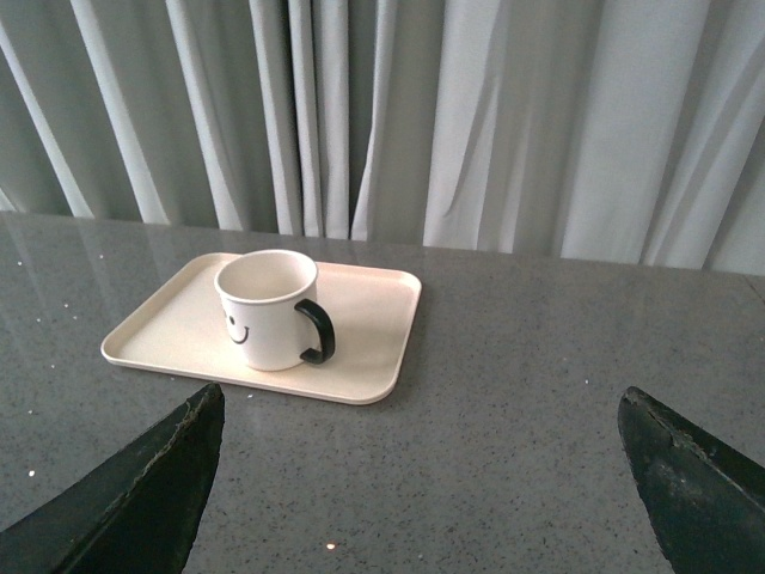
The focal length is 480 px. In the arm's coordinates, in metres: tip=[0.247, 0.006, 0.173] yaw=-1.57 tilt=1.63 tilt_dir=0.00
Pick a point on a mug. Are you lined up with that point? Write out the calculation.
Mug: pixel (277, 322)
Going straight down, the gripper lands: below the picture
Gap right in the picture: about -0.103 m
Gap up in the picture: about 0.280 m
Picture right, in the arm's axes = (cos(yaw), sin(yaw)) = (cos(-1.57), sin(-1.57)) = (0.001, -1.000)
Picture up, in the arm's axes = (-sin(yaw), cos(yaw)) = (1.000, 0.001)
Move = gap right * picture right + gap up * picture up = -0.103 * (0.001, -1.000) + 0.280 * (1.000, 0.001) = (0.280, 0.103) m
New position = tip + move = (0.247, 0.006) + (0.280, 0.103) = (0.527, 0.109) m
Distance to move = sqrt(0.280^2 + 0.103^2) = 0.298 m
Lined up (within 0.02 m)? 0.298 >= 0.02, so no
